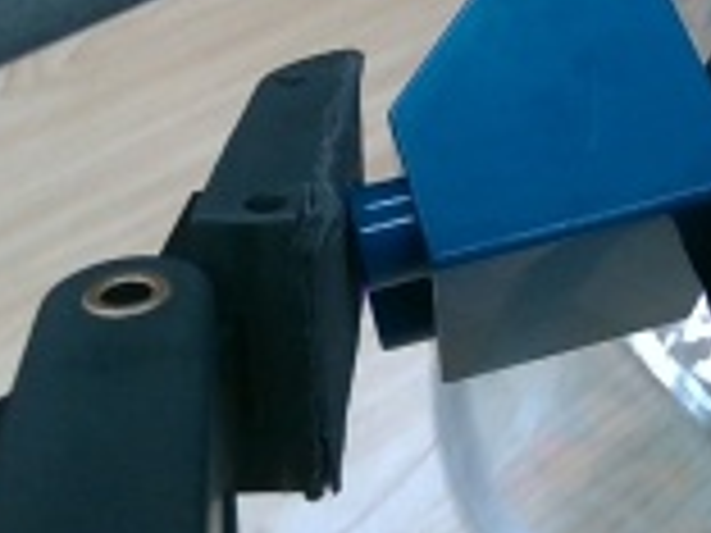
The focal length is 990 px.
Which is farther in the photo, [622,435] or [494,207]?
[622,435]

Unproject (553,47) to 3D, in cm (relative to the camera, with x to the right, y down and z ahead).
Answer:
(2.1, -2.3, 10.2)

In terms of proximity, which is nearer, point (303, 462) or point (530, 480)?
point (303, 462)

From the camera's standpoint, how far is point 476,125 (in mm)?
100

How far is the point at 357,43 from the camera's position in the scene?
402mm

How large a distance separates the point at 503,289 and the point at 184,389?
0.137 ft

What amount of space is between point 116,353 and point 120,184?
1.030 feet

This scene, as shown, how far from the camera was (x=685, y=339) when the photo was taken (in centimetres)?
29.4

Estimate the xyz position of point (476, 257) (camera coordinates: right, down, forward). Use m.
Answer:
(0.012, -0.001, 0.094)

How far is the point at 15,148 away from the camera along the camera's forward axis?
0.398 m

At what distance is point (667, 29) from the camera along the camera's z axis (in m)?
0.100

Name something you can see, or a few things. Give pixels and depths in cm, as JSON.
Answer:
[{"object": "blue sloped brick", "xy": [558, 97], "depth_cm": 9.9}]

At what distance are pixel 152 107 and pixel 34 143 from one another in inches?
1.83

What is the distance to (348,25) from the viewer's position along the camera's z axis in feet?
1.343

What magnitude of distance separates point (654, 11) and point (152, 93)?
326mm

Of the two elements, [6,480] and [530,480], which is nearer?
[6,480]

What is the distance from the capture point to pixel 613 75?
9.9 centimetres

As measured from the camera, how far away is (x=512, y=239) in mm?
94
